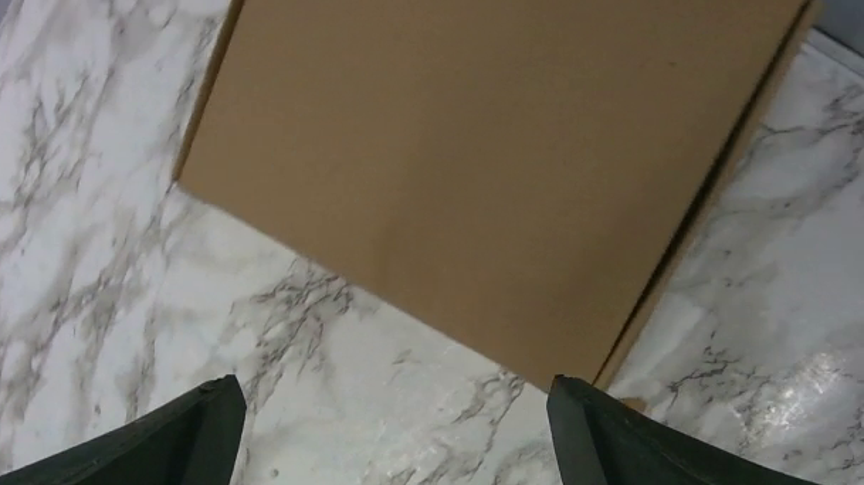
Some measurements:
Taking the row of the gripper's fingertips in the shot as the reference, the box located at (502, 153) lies above it.
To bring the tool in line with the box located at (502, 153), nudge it right.
